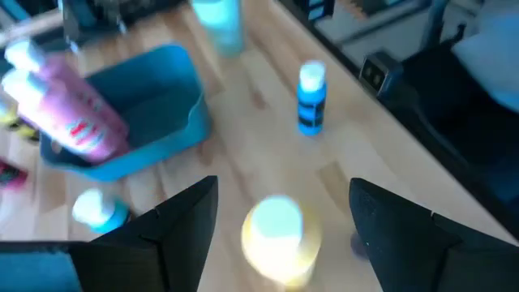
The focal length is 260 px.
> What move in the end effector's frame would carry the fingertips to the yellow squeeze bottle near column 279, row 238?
left 0.001 metres, then down 0.033 metres, then forward 0.013 metres
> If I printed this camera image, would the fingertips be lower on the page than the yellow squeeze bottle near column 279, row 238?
no
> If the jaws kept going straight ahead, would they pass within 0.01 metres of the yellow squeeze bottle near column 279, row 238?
no
